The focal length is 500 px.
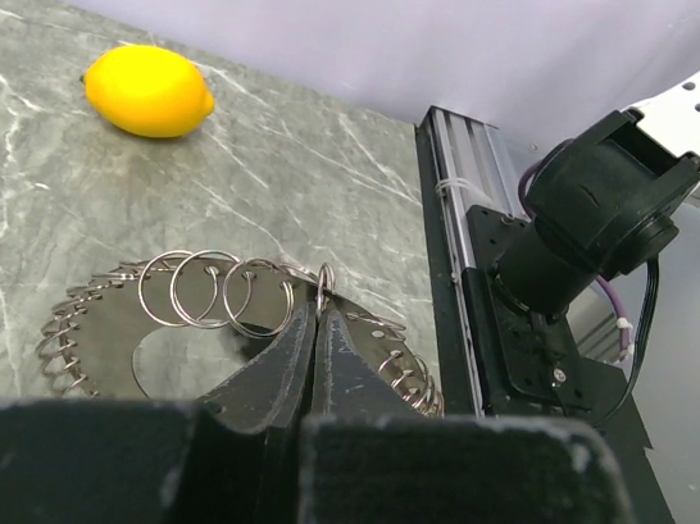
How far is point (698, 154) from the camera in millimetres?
297

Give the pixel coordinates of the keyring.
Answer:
(326, 281)

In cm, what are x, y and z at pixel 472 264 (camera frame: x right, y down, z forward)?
(10.1, 0.2, 41.9)

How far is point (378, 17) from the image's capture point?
0.536m

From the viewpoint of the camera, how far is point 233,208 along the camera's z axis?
14.50 inches

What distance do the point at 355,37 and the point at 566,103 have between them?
26.5cm

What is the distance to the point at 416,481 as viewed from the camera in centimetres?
3.1

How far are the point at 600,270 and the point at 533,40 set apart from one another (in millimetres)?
334

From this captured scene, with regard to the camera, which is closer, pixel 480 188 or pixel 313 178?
pixel 313 178

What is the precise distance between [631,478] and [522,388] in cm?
8.5

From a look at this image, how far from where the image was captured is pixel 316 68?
1.891 feet

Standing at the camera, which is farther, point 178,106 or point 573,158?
point 178,106

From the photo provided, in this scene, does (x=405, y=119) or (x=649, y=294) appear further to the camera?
(x=405, y=119)

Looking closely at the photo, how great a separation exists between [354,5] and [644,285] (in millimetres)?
412

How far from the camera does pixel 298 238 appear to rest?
0.370 metres

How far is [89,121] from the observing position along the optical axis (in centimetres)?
37.7

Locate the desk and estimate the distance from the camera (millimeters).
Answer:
(36,181), 319 millimeters

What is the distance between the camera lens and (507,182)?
0.548 m

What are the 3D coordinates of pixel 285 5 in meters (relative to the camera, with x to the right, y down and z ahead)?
(-0.069, -0.273, 0.529)
